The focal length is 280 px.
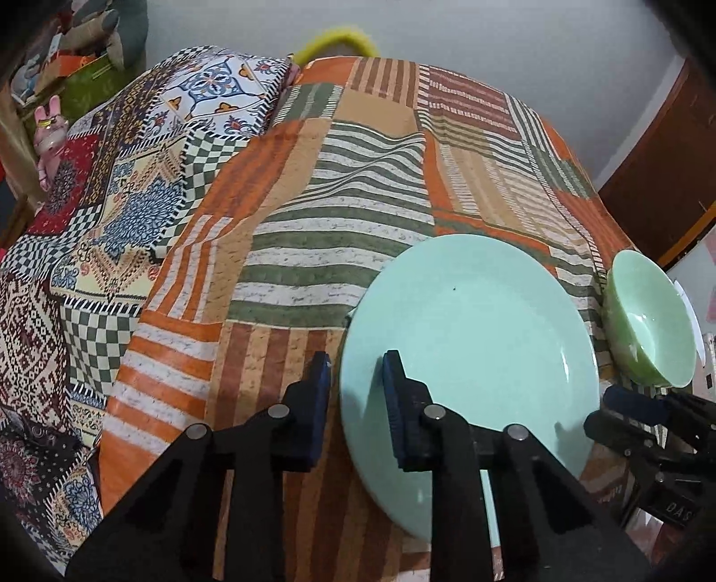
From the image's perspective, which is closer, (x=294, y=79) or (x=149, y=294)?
(x=149, y=294)

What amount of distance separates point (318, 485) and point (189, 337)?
12.6 centimetres

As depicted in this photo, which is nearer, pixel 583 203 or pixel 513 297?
pixel 513 297

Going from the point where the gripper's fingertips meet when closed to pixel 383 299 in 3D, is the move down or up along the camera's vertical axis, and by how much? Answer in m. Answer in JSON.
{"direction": "up", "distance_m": 0.030}

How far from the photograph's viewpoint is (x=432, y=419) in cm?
7.4

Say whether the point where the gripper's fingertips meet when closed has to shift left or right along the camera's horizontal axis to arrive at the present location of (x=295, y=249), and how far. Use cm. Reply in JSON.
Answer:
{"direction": "left", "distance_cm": 3.9}

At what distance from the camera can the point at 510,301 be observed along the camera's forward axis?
0.510 feet

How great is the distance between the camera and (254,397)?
131mm

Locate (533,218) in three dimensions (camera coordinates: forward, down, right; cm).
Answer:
(23.5, -7.3, 17.8)

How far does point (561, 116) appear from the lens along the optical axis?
3.564 ft

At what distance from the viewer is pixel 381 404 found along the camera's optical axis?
0.110 m

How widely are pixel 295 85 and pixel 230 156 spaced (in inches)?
8.48

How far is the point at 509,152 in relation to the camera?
345mm

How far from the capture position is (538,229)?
0.216 meters

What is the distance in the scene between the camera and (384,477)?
9.2 centimetres

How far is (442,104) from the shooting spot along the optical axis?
1.276 ft

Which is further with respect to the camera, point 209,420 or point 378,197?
point 378,197

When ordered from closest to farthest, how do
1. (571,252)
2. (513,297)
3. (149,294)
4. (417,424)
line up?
(417,424) < (513,297) < (149,294) < (571,252)

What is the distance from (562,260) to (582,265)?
0.031 m

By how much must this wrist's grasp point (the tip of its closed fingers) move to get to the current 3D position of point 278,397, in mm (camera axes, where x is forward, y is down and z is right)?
(0, 21, -42)

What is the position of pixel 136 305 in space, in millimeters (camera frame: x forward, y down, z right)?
(204, 16, -218)

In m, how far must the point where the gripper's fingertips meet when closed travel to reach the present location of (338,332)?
0.017

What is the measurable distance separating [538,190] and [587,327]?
8.63 inches

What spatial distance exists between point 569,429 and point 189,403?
23.5 cm

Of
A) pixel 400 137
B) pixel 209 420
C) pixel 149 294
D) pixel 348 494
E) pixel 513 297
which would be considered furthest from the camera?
pixel 400 137

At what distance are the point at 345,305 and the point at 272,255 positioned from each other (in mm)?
61

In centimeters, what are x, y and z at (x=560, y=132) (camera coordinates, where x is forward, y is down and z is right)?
(119.4, -101.0, 129.4)
